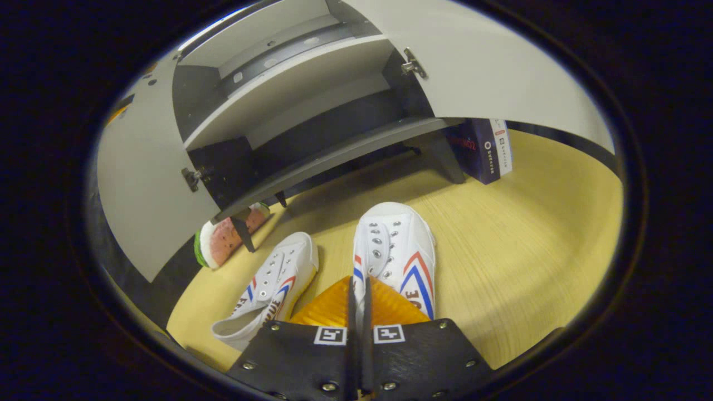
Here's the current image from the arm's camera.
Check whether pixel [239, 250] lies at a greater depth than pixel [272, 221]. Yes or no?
no

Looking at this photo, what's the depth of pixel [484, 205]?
19.5 centimeters

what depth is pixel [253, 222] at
44.5 centimeters

